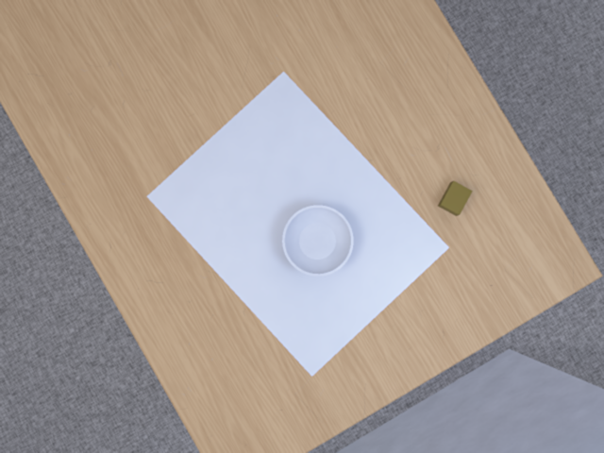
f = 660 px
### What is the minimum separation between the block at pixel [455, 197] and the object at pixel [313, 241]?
13 centimeters.

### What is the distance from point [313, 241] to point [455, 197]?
21 centimeters.

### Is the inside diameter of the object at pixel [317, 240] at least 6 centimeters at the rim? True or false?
True.

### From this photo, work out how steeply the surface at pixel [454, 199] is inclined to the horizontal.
0 deg.

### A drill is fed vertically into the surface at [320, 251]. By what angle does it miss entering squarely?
0 deg.

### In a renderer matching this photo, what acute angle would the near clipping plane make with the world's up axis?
87 deg.

